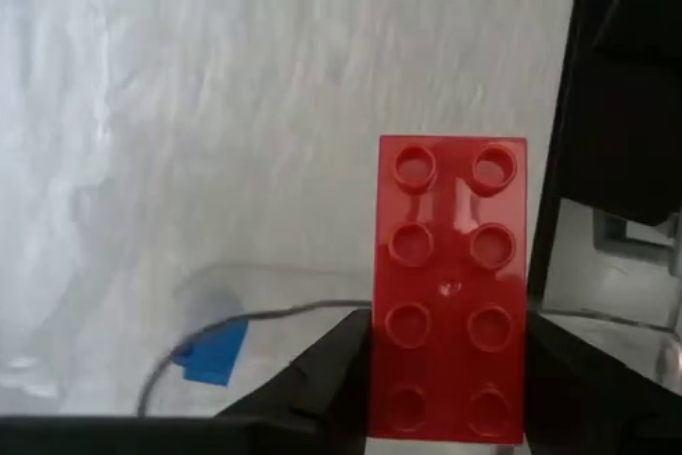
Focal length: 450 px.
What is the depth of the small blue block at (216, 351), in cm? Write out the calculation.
Physical size ≈ 2.0 cm
Edges: (208, 337), (230, 374)
Size in pixels = √((230 - 208)² + (374 - 337)²) = 43 px
Distance from the camera = focal length × physical size / size in pixels = 450 × 2.0 / 43 = 20.9 cm
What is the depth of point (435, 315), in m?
0.091
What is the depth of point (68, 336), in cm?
20.6
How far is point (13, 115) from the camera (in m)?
0.180
